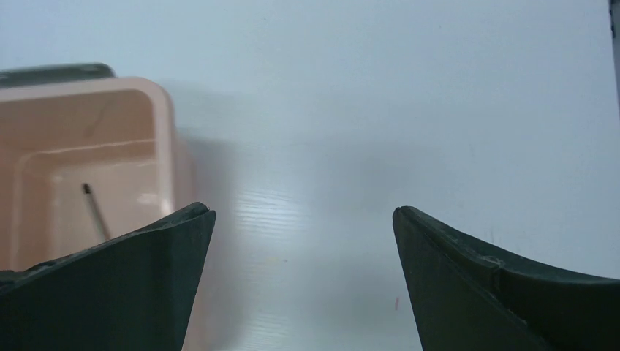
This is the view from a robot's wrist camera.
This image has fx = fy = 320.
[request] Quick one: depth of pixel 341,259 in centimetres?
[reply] About 37.8 cm.
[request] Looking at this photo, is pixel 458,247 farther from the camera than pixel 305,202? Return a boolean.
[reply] False
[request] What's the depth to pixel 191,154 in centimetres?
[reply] About 39.9 cm.
